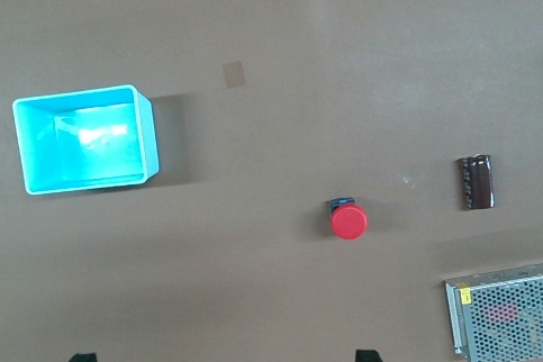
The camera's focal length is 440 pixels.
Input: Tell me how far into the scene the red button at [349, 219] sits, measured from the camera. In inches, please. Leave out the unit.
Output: 18.3
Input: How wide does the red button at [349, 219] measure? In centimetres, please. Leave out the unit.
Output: 3.8
